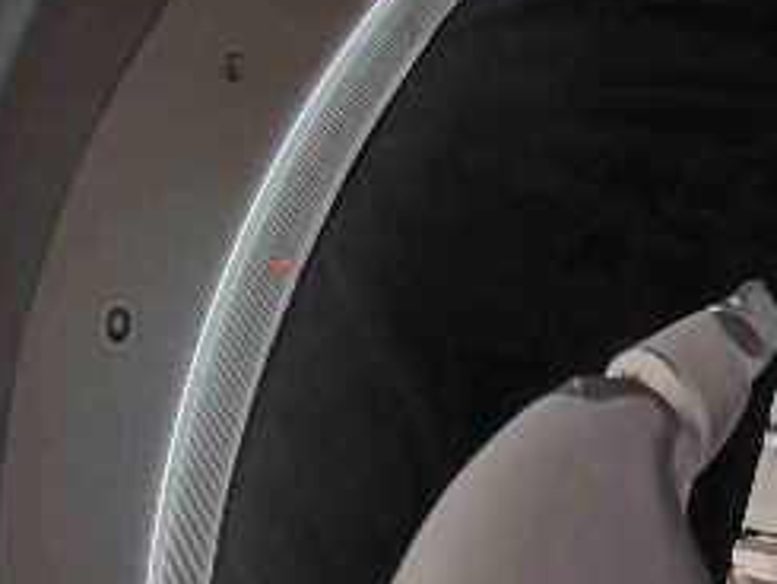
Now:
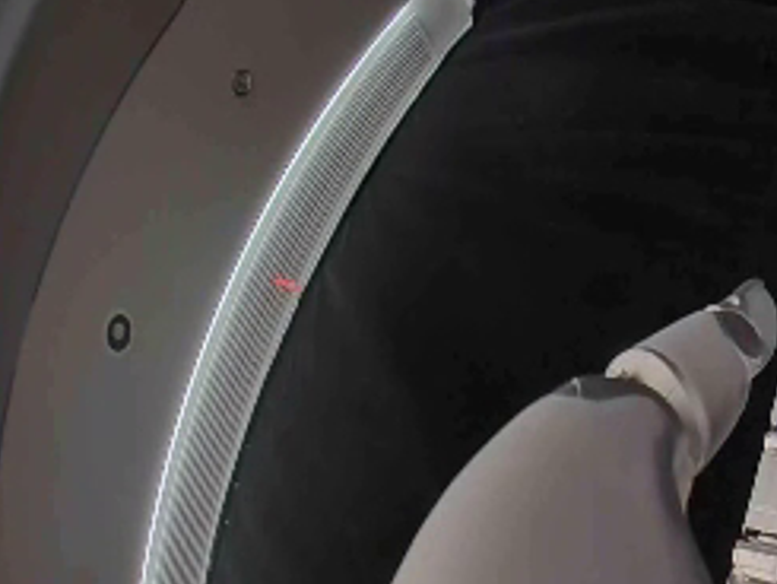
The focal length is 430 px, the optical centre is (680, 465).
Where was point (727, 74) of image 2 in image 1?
[722, 33]
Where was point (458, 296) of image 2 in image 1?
[457, 264]
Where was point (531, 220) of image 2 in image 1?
[528, 184]
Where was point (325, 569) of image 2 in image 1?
[331, 544]
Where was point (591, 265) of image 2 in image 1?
[590, 225]
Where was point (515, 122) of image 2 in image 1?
[509, 89]
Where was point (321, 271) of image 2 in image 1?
[318, 250]
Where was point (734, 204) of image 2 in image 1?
[731, 160]
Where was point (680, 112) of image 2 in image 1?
[675, 72]
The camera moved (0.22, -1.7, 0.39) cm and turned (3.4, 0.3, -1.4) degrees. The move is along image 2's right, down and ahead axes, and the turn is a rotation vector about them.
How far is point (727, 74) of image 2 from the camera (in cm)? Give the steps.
Match in image 1: (722, 33)
Lens distortion: too large to triangulate
Estimated depth ≈ 71.9 cm
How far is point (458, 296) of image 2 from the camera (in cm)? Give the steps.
Match in image 1: (457, 264)
Lens distortion: too large to triangulate
Estimated depth ≈ 75.4 cm
